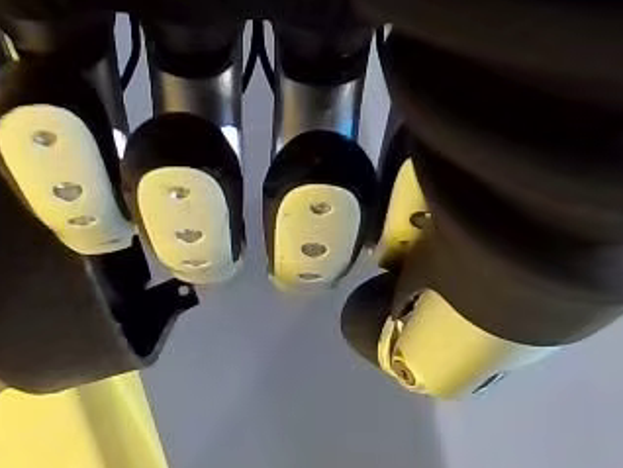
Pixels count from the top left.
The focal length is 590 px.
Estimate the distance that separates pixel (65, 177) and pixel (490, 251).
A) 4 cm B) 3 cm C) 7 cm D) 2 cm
C)
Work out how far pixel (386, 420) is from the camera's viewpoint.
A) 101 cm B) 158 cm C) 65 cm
C)
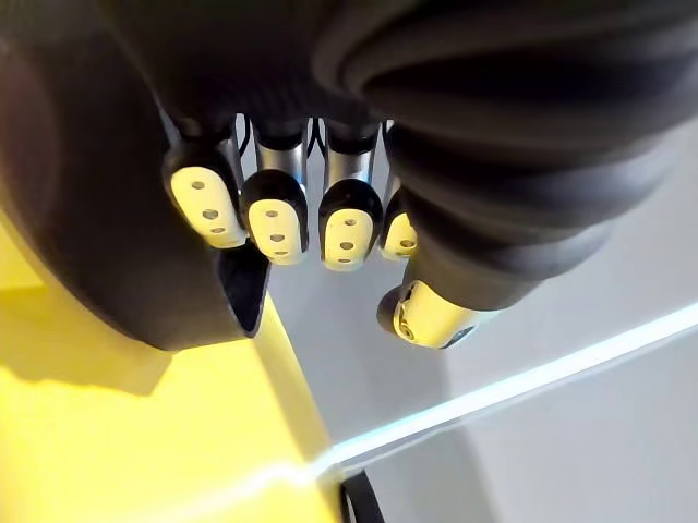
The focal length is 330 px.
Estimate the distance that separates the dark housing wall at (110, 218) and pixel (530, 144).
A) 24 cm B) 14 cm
B)
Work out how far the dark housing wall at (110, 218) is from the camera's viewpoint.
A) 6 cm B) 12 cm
B)
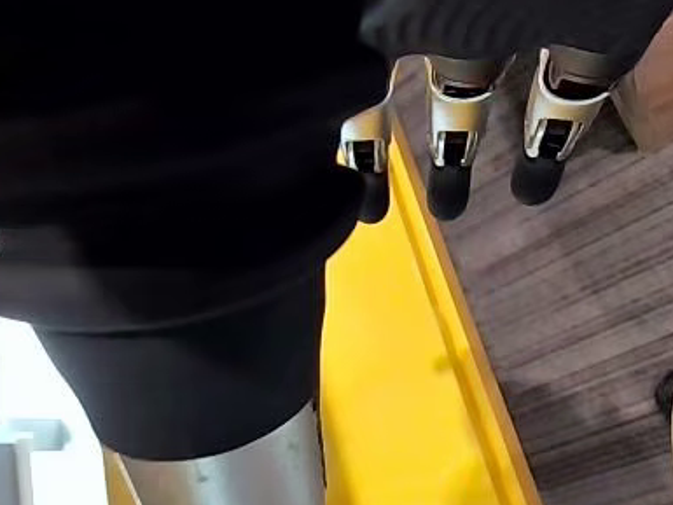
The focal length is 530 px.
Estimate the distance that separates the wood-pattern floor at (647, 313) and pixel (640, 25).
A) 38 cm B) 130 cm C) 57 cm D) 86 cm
C)
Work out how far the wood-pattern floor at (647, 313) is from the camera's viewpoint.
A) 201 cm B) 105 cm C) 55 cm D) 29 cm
C)
